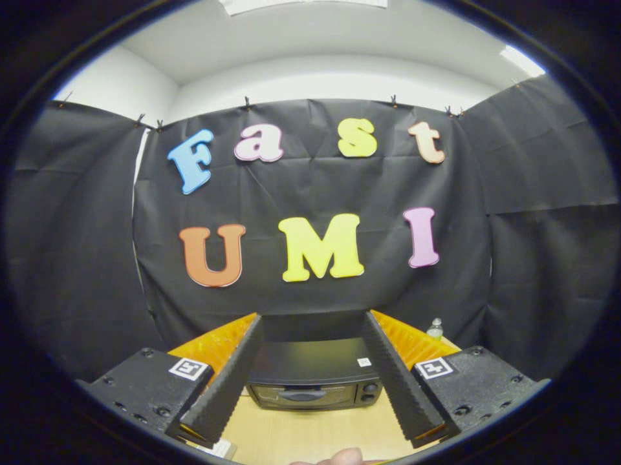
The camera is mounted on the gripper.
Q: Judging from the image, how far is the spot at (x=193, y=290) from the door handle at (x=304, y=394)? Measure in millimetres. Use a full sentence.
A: The distance from the spot at (x=193, y=290) to the door handle at (x=304, y=394) is 711 mm.
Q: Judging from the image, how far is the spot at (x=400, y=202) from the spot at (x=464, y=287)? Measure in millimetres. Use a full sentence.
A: The distance from the spot at (x=400, y=202) to the spot at (x=464, y=287) is 598 mm.
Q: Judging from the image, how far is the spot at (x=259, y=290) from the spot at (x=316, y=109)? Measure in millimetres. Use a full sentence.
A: The distance from the spot at (x=259, y=290) to the spot at (x=316, y=109) is 1085 mm.
